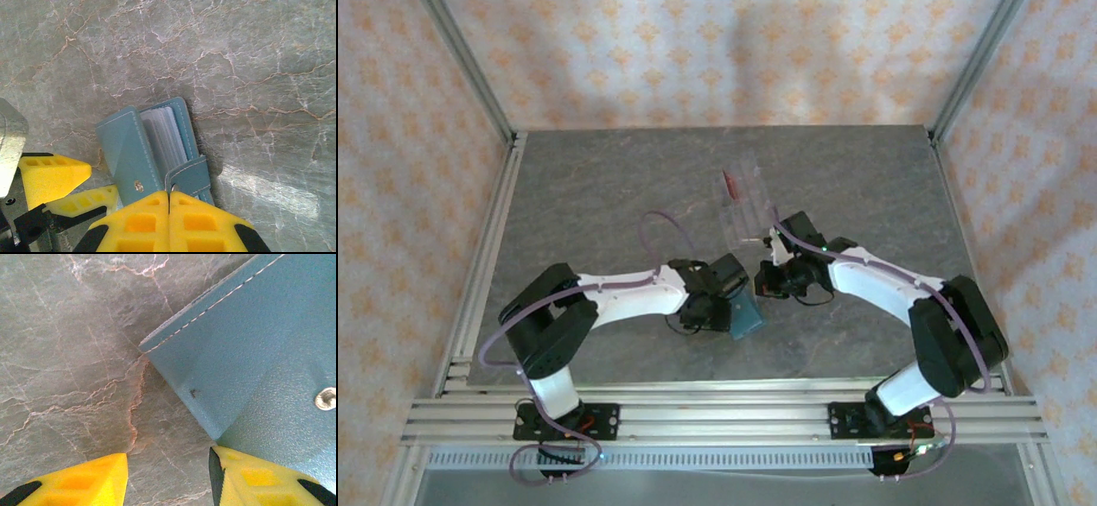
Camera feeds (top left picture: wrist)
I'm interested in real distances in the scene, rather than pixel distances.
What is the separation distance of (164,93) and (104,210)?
0.09m

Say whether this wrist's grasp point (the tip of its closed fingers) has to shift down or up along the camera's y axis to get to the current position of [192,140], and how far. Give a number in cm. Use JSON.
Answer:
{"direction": "up", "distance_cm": 2.4}

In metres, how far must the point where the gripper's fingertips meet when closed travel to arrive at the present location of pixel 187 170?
0.03

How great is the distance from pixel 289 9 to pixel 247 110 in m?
0.06

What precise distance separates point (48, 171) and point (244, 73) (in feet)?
0.54

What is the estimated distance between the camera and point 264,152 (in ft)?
0.40

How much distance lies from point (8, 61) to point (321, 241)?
350mm

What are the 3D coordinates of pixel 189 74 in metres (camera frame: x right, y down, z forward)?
(0.013, -0.033, 0.135)

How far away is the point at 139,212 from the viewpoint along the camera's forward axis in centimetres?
7.2

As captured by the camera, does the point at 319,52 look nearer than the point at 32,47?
Yes

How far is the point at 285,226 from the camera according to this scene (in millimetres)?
123

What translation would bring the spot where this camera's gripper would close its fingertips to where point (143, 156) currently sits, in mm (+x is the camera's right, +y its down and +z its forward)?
(-17, -15, 37)

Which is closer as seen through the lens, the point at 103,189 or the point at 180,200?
the point at 180,200

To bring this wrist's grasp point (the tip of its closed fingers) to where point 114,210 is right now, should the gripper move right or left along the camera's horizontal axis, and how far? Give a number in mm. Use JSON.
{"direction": "left", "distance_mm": 42}

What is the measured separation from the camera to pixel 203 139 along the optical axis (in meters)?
0.14

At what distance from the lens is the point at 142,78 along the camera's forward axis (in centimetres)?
15.5

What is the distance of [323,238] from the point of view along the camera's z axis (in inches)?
4.48

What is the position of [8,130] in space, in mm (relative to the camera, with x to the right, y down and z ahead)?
(-74, 3, 93)

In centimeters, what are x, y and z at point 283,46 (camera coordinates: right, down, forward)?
(5.9, -4.0, 10.6)

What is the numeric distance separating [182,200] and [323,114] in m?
0.08

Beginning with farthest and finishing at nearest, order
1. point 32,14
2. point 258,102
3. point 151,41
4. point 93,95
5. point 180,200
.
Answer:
point 32,14, point 93,95, point 151,41, point 258,102, point 180,200

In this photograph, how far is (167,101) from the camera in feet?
0.47

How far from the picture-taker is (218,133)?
0.437 ft

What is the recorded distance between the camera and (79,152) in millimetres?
214

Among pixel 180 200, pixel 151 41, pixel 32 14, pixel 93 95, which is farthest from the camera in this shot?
pixel 32 14
